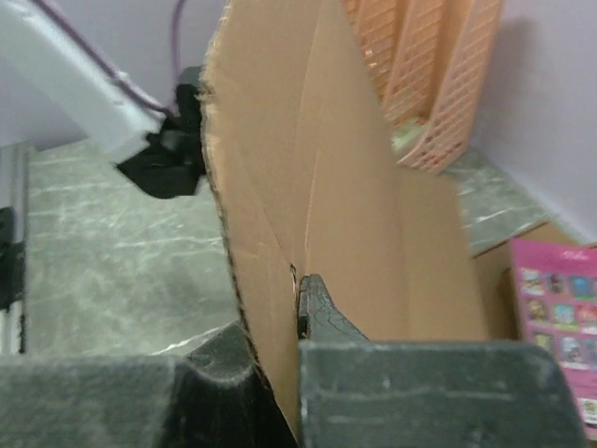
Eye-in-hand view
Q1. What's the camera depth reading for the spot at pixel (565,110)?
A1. 22.2 inches

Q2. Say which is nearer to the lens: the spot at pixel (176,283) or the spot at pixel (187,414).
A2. the spot at pixel (187,414)

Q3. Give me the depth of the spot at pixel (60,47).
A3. 14.7 inches

